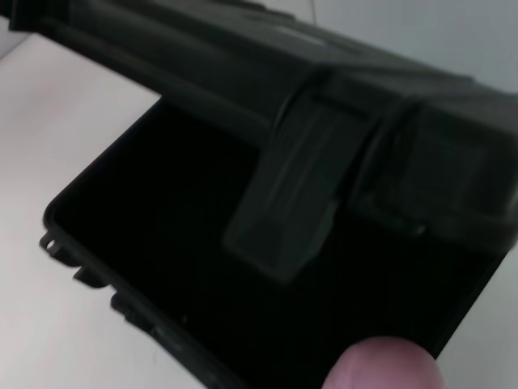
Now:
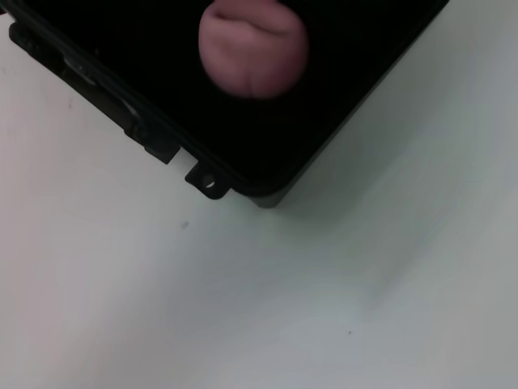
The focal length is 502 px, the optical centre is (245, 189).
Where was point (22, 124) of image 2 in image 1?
[111, 376]
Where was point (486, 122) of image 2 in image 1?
out of view
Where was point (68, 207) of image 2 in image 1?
out of view
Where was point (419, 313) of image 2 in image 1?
out of view
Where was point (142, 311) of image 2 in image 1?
out of view
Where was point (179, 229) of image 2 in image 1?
out of view
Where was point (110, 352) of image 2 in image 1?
out of view
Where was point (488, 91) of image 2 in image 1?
out of view
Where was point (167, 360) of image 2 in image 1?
out of view
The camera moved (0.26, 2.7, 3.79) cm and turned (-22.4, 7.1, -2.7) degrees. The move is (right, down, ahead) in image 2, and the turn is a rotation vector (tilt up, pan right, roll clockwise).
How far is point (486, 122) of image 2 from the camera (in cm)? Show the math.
Same point in image 1: out of view, so can't triangulate
Depth by eye ≈ 32.4 cm
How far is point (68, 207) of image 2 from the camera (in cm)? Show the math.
Same point in image 1: out of view, so can't triangulate
Depth by eye ≈ 33.7 cm
